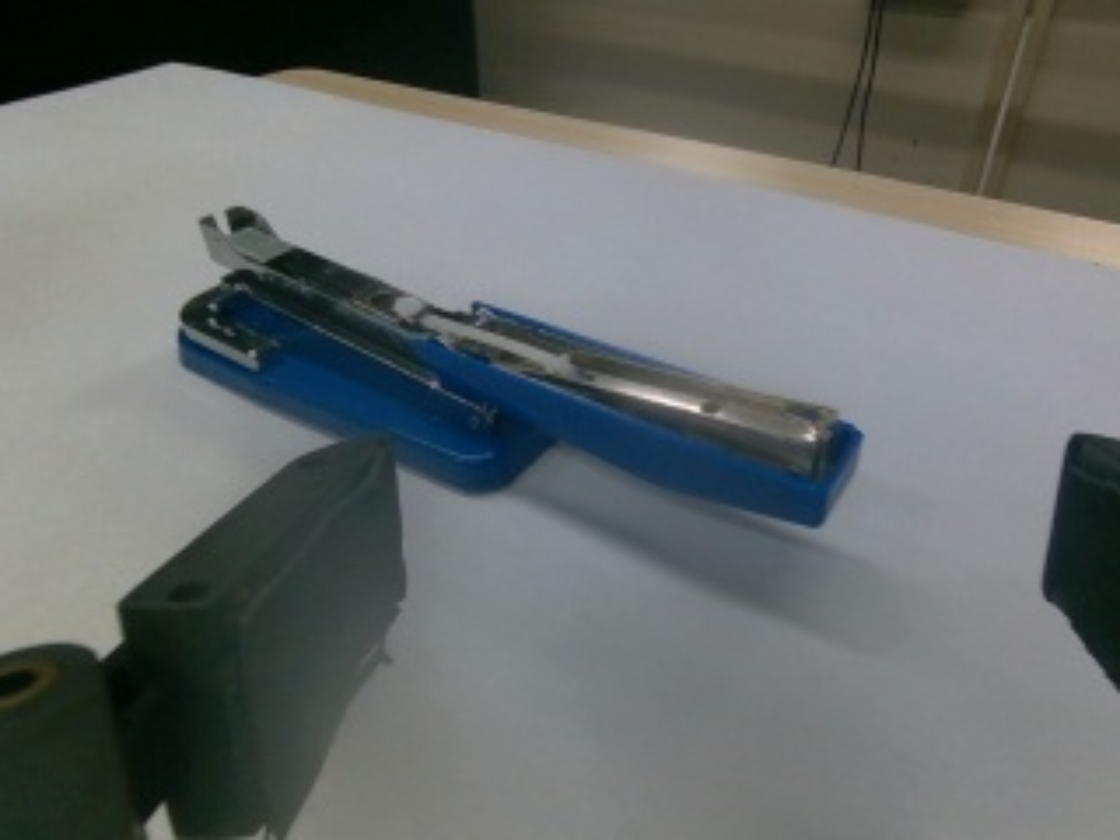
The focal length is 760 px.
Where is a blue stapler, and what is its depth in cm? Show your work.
Location: (477, 383)
Edges: (479, 487), (535, 325)
Apparent size = sqrt((535 - 479)^2 + (487 - 325)^2) = 171 px
Physical size: about 4.4 cm
Distance = focal length * physical size / apparent size = 760 * 4.4 / 171 = 19.6 cm
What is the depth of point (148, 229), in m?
0.320
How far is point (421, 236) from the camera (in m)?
0.315
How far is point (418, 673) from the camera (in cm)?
15.7
